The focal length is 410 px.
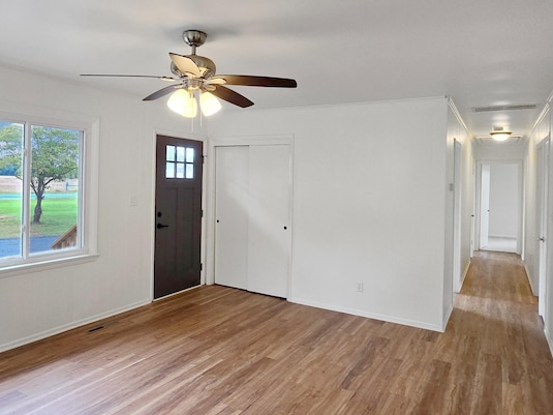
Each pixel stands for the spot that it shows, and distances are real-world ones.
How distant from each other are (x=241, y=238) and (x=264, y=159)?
111cm

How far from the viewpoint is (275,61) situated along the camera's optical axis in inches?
123

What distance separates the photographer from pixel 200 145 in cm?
553

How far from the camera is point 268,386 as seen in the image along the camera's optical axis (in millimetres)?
2923

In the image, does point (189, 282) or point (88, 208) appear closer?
point (88, 208)

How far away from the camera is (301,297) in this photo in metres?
5.01

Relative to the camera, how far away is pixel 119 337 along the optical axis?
3699 mm

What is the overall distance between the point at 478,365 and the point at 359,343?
3.18 ft

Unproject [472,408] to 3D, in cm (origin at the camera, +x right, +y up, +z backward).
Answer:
(129, -132, -274)

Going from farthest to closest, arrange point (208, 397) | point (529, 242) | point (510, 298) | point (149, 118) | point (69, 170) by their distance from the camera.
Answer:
point (529, 242) → point (510, 298) → point (149, 118) → point (69, 170) → point (208, 397)

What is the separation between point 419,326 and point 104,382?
3055 mm

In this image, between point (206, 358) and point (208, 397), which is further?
point (206, 358)

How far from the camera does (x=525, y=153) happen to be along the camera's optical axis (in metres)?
7.96

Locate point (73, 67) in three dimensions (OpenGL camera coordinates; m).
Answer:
(-1.68, 1.16, -3.34)

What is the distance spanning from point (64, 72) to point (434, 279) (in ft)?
13.1

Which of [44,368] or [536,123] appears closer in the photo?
[44,368]

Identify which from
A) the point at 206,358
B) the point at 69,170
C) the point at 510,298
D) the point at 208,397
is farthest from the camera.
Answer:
the point at 510,298

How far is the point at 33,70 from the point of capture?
343 cm

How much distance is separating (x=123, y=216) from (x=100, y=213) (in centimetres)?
29

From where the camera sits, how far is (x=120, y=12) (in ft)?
7.42

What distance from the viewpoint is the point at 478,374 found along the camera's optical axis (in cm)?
325

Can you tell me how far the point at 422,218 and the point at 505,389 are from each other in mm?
1762

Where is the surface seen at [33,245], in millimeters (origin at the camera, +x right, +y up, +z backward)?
(-2216, -349, -3632)
